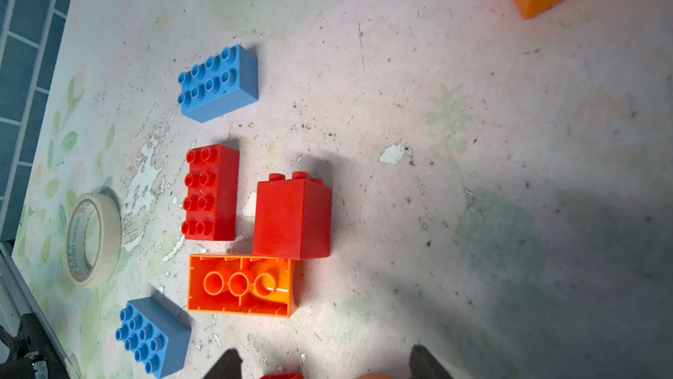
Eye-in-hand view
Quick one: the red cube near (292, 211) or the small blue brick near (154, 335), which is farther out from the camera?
the small blue brick
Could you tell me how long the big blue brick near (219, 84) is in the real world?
6.9 centimeters
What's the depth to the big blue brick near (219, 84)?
19.1 centimeters
